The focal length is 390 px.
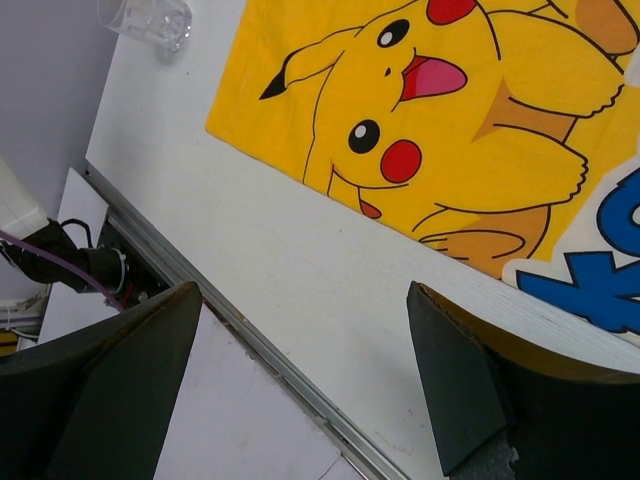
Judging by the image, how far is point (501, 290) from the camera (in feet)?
0.859

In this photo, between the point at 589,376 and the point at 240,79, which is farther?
the point at 240,79

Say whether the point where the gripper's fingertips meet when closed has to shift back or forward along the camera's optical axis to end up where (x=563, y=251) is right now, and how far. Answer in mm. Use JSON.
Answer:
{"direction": "forward", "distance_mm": 91}

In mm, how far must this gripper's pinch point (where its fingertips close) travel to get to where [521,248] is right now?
174

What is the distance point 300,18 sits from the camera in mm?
392

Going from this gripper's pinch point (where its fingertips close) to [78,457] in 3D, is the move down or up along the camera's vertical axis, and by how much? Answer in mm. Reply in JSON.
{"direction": "down", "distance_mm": 25}

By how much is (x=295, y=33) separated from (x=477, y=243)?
281 millimetres

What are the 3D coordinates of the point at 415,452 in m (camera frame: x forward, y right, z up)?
(0.293, 0.072, -0.156)

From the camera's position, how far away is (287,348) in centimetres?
37.9

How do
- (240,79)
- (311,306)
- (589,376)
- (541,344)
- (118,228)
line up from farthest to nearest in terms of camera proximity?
1. (118,228)
2. (240,79)
3. (311,306)
4. (541,344)
5. (589,376)

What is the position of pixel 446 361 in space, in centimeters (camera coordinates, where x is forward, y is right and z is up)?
(10.6, 3.4, -3.1)

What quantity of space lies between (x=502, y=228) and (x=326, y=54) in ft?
0.755

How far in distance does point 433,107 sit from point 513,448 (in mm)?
274

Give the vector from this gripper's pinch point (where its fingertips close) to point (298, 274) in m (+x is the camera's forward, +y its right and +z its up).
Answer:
(0.225, -0.015, -0.011)

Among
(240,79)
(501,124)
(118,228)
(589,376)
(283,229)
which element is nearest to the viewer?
(589,376)

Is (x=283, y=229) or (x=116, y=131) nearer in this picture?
(x=283, y=229)

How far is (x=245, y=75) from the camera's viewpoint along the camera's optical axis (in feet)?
1.444

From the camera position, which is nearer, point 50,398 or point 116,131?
point 50,398

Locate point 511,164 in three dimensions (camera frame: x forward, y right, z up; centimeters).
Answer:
(26.2, 12.9, 5.5)

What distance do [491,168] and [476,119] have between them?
38 millimetres

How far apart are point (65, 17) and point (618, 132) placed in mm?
786

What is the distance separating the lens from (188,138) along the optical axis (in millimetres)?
505

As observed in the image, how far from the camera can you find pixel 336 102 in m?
0.357

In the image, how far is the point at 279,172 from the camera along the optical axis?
0.399 meters

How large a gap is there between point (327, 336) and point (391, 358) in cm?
6.4

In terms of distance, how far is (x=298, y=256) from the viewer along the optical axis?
0.376 meters

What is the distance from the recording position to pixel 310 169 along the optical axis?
1.217ft
